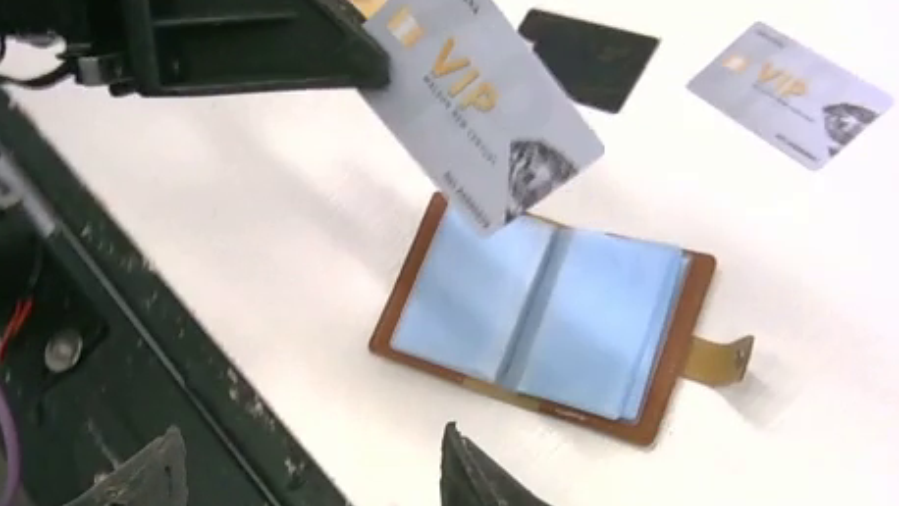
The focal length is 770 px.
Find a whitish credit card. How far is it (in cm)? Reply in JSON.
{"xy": [481, 65], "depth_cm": 25.3}
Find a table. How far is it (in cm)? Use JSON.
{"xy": [299, 448], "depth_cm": 44.7}
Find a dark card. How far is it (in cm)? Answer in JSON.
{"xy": [589, 59], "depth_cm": 45.2}
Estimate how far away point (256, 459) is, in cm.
45.4
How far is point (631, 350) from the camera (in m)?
0.380
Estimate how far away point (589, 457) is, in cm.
38.4
